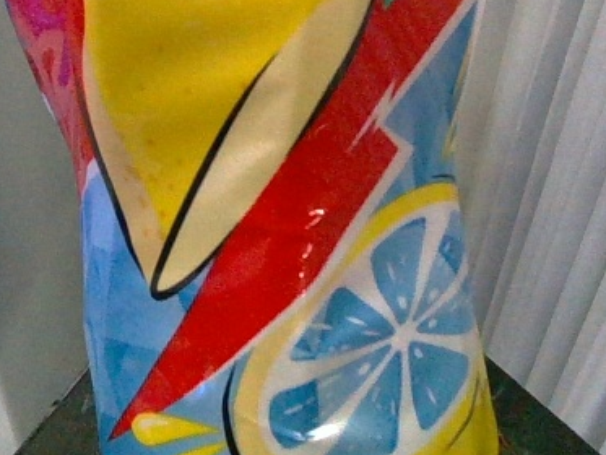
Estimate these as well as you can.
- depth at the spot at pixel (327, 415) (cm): 6
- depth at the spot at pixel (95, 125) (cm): 6
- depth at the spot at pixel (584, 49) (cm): 54
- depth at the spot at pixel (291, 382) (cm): 6
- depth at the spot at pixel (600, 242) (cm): 53
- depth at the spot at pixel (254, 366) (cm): 6
